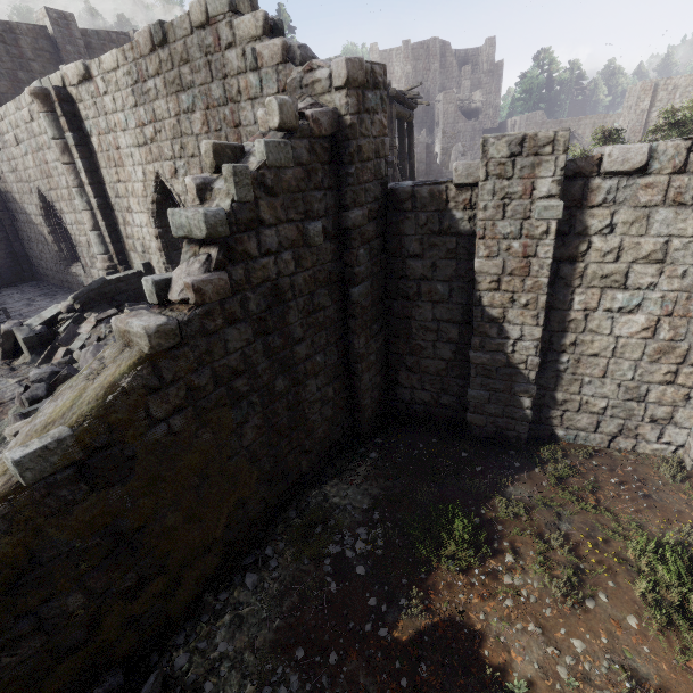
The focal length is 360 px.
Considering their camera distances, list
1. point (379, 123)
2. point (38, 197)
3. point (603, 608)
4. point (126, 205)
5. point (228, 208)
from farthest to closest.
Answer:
point (38, 197) → point (126, 205) → point (379, 123) → point (603, 608) → point (228, 208)

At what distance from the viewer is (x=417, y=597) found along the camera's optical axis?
221 inches

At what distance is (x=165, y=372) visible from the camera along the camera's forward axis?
457cm

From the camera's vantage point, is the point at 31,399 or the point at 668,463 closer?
the point at 31,399

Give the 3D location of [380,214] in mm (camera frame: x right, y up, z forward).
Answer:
(688, 2672, 7407)

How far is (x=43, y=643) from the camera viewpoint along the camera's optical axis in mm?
3917

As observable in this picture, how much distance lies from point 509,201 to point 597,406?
484cm

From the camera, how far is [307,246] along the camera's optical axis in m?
6.24

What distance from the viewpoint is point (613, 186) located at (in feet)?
20.0

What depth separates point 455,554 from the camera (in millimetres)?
6147

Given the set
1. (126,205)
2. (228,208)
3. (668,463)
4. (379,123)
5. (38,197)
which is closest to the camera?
(228,208)

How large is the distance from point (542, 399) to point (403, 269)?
4.29 m

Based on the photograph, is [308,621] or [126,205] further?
[126,205]

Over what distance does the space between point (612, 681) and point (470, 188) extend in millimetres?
7538

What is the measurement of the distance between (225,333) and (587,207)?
6.42 metres

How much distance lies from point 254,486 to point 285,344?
8.21 feet

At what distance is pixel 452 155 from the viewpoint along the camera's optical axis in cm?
5100

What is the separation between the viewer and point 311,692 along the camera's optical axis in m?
4.62

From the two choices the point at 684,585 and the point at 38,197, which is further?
the point at 38,197

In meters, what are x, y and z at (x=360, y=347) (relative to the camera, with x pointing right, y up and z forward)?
(0.29, -0.03, 7.91)

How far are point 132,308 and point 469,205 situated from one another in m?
9.57

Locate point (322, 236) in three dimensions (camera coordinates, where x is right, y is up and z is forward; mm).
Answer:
(-423, 1936, 6407)

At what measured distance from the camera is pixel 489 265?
22.8ft
